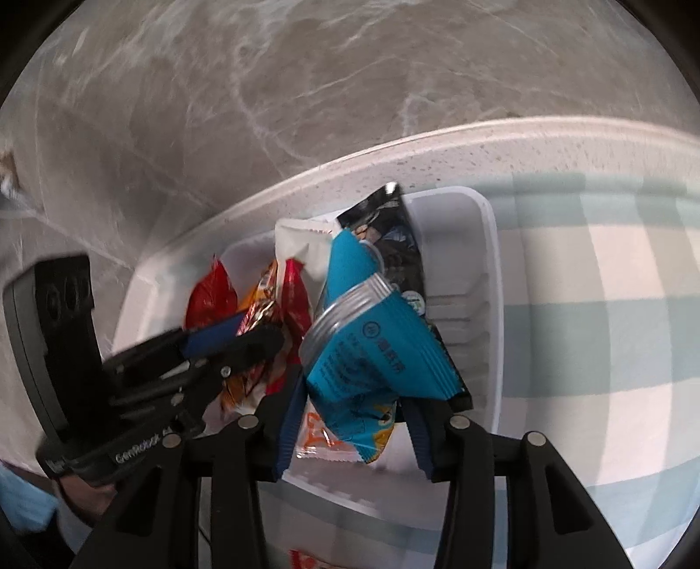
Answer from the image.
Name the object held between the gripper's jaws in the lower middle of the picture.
A shiny snack packet
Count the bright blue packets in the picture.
One
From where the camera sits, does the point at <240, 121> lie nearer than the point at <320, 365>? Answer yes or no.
no
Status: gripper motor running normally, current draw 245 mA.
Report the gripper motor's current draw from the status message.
The gripper motor's current draw is 245 mA.
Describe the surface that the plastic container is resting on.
It is resting on a checked cloth in pale green and white.
